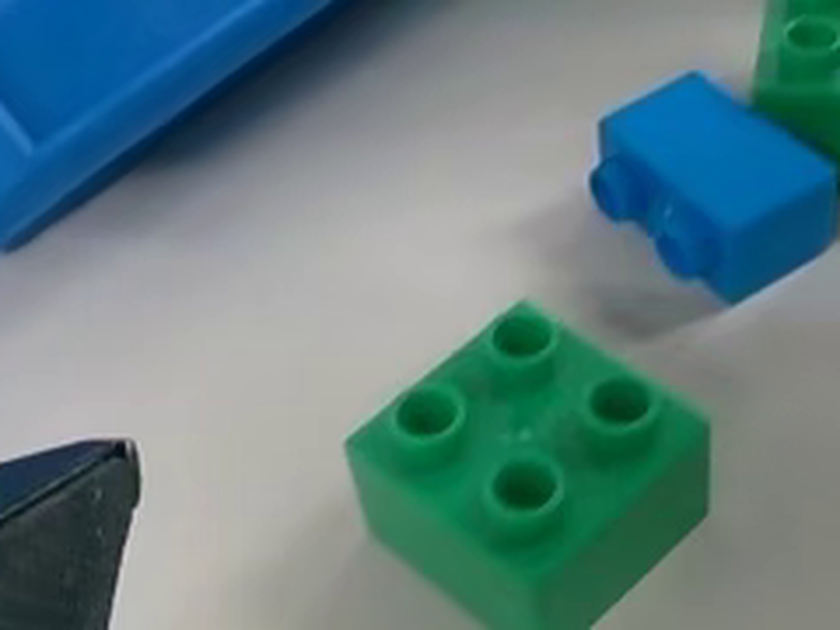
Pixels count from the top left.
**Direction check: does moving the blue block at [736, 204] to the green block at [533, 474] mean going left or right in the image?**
left

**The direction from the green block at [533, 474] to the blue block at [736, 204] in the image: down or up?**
up

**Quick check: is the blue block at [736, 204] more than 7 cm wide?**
no

